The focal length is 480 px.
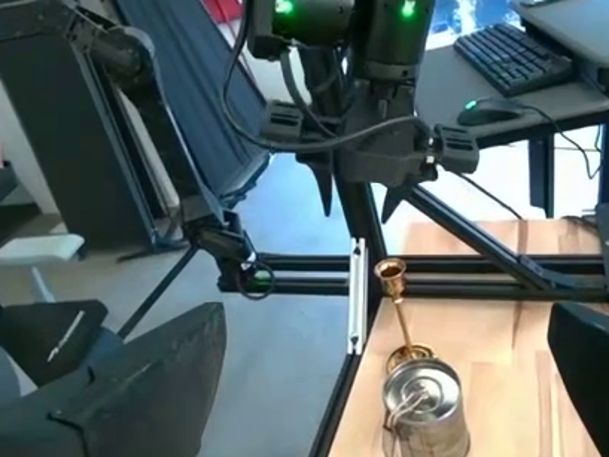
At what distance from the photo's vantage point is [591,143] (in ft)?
3.242

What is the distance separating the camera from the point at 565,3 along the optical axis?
3.879 feet

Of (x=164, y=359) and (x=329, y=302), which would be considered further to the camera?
(x=329, y=302)

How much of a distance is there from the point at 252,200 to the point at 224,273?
7.693 feet

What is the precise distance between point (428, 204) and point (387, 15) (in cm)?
29.7

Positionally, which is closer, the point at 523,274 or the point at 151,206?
the point at 523,274

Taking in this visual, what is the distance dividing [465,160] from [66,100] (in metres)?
2.682

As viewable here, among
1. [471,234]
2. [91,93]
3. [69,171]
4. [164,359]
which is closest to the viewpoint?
[164,359]

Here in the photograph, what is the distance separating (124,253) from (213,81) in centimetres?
121.8

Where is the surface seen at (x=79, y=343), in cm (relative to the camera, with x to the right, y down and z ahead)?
(-57.2, 29.5, 128.6)

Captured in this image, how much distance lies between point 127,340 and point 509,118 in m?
2.007

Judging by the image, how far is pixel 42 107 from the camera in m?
2.669

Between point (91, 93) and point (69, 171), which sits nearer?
point (91, 93)

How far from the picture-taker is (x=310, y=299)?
6.802 feet

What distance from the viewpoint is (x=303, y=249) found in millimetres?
2473

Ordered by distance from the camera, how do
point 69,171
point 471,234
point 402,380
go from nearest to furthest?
point 402,380 → point 471,234 → point 69,171

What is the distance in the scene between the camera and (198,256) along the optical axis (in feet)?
9.034

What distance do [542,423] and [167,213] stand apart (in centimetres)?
298.4

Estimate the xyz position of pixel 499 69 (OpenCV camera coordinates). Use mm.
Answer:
(451, -368, 1080)

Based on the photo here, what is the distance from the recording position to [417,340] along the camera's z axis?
622 mm

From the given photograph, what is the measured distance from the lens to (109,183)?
9.423 ft

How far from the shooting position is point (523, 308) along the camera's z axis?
0.608 m

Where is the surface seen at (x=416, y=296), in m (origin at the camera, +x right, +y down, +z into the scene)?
(0.163, 0.100, 0.688)
